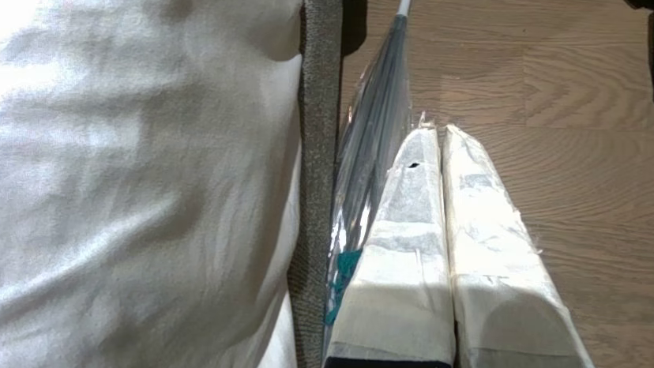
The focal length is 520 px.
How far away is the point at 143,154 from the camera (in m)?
0.177

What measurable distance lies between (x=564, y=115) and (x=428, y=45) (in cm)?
22.6

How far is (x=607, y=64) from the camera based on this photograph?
2.314 feet

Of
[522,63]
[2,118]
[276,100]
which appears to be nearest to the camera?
[2,118]

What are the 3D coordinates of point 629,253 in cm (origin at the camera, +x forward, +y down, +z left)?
(63.6, 9.4, -40.2)

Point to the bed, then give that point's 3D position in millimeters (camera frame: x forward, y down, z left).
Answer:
(81,154), at (157, -9, 70)

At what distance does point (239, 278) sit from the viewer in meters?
0.240

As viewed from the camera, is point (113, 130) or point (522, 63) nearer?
point (113, 130)

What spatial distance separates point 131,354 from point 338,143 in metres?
0.540

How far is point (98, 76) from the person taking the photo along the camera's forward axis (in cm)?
16.2

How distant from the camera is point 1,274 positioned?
13.9 cm

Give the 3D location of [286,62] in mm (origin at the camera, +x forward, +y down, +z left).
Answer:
(344, -81, 26)

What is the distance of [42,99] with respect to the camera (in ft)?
0.488

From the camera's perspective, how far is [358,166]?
683 millimetres

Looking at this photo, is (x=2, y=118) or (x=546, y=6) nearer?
(x=2, y=118)

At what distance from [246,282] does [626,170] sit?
2.027ft

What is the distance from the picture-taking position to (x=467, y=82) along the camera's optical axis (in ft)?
2.397

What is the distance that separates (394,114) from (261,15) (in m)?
0.446
